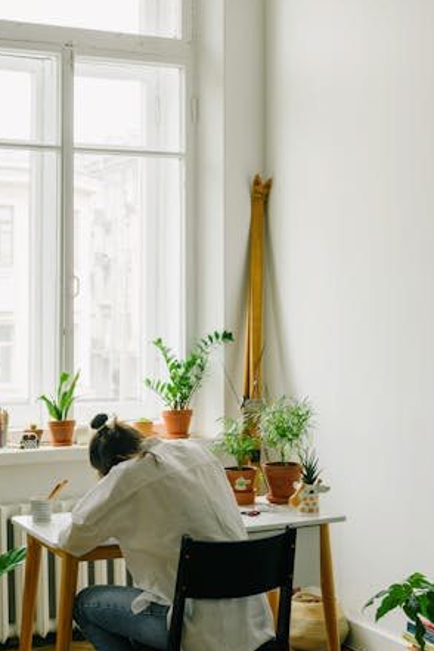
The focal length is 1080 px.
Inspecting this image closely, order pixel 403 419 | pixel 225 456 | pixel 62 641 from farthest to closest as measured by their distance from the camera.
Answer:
pixel 225 456 > pixel 403 419 > pixel 62 641

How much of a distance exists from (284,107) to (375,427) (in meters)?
1.69

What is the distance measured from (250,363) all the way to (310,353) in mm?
379

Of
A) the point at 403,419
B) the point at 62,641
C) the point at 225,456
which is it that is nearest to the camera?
the point at 62,641

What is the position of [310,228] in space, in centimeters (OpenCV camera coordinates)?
(44, -45, 506)

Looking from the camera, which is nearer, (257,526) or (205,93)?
(257,526)

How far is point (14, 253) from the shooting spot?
517 cm

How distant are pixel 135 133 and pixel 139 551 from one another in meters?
2.75

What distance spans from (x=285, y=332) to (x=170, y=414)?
68 cm

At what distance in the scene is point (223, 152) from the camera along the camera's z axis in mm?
5338

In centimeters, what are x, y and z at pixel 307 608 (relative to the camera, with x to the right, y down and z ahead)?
(40, 126, 478)

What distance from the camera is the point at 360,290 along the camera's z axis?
4675mm

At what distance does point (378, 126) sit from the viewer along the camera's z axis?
4576mm

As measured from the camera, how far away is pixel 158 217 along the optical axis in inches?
219

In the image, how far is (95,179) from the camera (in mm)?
5345

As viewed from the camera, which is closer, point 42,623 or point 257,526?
point 257,526

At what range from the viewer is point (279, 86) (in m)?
5.33

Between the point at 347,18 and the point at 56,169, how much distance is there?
1525 mm

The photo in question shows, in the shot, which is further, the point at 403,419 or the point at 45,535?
the point at 403,419

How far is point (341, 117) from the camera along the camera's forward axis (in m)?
4.83

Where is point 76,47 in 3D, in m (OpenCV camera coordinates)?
(-0.68, -1.34, 5.21)

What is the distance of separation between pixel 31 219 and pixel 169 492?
2305 mm

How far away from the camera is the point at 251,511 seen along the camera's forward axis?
160 inches
